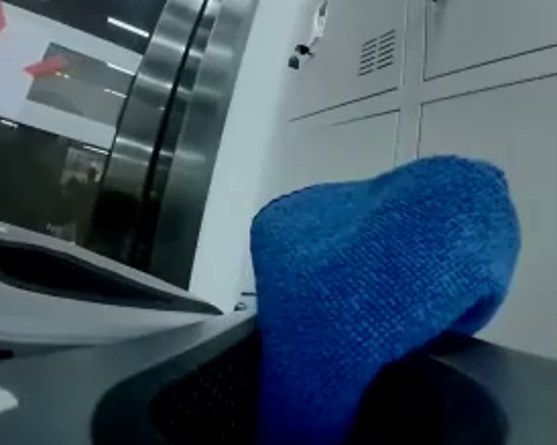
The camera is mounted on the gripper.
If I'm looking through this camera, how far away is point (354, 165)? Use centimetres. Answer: 39.1 centimetres, roughly.
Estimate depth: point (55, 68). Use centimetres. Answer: Somewhere near 55.3 centimetres.
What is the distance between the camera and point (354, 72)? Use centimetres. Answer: Roughly 42.0 centimetres from the viewpoint.
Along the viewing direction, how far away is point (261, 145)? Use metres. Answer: It's about 0.600 metres away.
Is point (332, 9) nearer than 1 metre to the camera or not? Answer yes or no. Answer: yes
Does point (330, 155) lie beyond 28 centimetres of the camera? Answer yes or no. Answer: yes
